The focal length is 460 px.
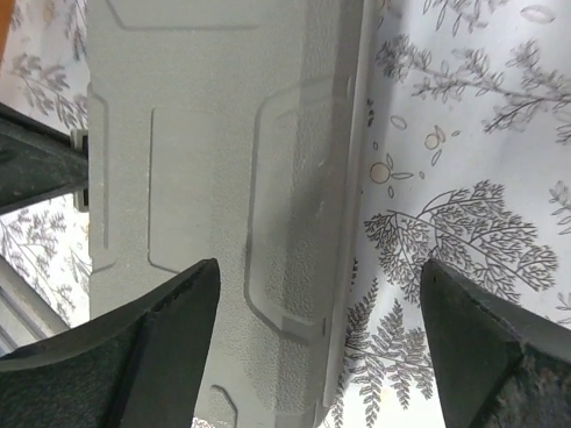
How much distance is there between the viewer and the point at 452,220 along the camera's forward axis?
177mm

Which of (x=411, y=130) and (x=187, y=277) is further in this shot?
(x=411, y=130)

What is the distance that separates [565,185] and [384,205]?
6.9 centimetres

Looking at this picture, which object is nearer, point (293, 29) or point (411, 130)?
point (293, 29)

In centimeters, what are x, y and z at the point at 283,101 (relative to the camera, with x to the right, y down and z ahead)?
(-0.1, -3.9, 15.7)

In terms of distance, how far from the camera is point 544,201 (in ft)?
0.521

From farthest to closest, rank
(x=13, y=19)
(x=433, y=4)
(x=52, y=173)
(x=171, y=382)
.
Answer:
1. (x=13, y=19)
2. (x=52, y=173)
3. (x=433, y=4)
4. (x=171, y=382)

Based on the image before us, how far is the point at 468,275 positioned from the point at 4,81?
34.7cm

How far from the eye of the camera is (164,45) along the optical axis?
0.181 m

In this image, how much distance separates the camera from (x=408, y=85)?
18.3 cm

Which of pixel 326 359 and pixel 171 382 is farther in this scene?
pixel 326 359

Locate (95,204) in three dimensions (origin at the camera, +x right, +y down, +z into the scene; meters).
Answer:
(-0.086, -0.004, 0.214)

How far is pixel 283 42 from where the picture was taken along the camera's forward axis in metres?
0.155

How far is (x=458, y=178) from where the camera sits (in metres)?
0.175

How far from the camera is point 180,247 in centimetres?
18.9

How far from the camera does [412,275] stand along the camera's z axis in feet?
0.617

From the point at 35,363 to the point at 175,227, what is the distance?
0.124 meters

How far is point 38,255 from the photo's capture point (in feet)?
1.106

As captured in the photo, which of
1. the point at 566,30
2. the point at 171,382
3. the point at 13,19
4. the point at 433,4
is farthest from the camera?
the point at 13,19

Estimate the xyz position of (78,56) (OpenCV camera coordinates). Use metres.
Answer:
(-0.131, -0.100, 0.297)

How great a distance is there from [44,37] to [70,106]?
5.4 cm

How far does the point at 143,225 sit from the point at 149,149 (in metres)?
0.032

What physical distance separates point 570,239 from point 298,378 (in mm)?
111
